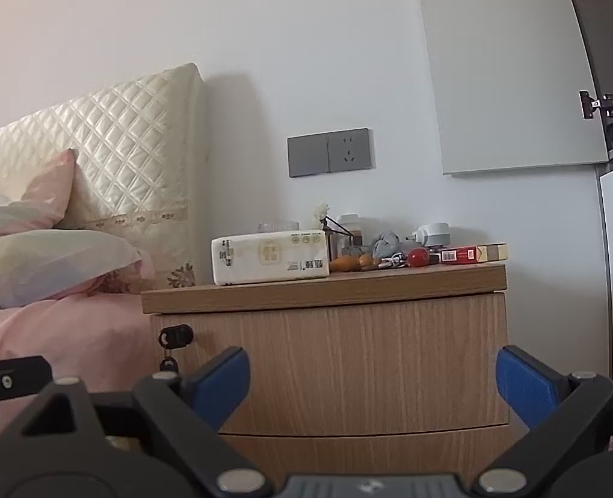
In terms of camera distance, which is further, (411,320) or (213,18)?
(213,18)

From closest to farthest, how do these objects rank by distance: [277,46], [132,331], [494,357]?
1. [494,357]
2. [132,331]
3. [277,46]

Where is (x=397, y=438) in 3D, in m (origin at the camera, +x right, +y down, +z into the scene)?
(0.088, 0.193, 0.420)

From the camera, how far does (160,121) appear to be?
33.53 inches

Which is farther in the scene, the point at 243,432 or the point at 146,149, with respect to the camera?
the point at 146,149

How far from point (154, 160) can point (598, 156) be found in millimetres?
869

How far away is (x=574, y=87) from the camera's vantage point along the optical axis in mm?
729

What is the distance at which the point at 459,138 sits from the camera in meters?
0.799

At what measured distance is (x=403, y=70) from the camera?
84.7 centimetres

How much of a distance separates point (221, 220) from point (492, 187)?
55.6 cm

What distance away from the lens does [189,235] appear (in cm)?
84.6

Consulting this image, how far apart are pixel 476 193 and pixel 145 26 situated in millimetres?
905

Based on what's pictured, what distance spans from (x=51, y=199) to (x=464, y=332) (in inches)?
32.17

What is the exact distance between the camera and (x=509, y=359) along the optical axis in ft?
0.382

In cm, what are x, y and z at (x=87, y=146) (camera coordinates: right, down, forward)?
(-48.9, -22.0, 88.6)

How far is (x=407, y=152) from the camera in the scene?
0.844 m

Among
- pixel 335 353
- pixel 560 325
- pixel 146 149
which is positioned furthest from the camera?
pixel 146 149

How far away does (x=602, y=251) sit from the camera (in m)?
0.740

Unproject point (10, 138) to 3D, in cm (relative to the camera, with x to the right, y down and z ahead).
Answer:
(-81.6, -28.9, 99.5)

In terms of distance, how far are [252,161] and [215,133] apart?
4.55 inches

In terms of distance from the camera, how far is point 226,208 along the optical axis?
3.067 feet

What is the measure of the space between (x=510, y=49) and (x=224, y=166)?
2.111ft

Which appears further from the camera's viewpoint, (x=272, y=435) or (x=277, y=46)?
(x=277, y=46)
